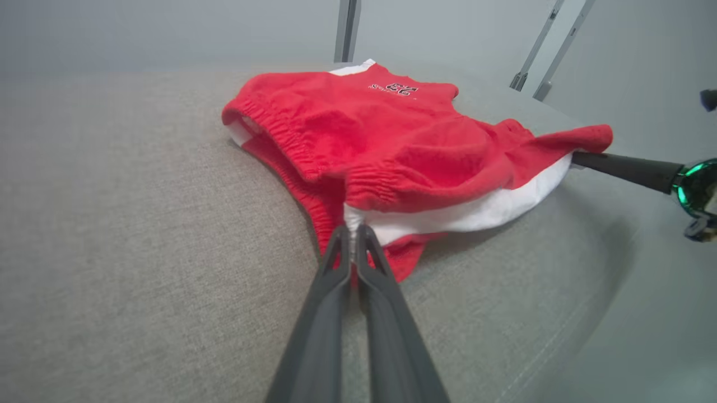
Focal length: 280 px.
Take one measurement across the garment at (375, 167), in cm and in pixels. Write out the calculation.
Actual size ≈ 23.5 cm
Endpoints: (230, 127), (527, 210)
Size in the image = √((527 − 230)² + (210 − 127)²) = 308 px
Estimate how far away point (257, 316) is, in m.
0.133
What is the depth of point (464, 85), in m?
0.470
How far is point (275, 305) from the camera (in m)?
0.138
